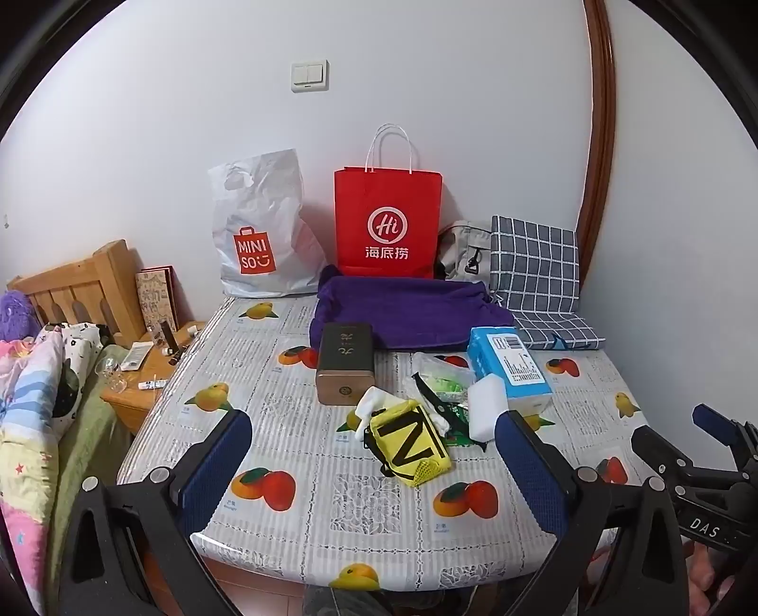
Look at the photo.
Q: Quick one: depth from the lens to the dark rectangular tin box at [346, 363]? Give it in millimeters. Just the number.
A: 396
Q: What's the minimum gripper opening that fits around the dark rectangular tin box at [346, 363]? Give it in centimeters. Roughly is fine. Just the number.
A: 8
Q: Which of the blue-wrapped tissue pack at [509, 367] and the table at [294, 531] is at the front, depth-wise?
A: table
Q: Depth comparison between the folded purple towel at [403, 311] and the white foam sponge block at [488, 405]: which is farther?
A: folded purple towel
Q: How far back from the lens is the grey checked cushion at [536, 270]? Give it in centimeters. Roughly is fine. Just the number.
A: 60
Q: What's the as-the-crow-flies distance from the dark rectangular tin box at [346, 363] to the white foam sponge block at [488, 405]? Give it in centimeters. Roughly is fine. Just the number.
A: 20
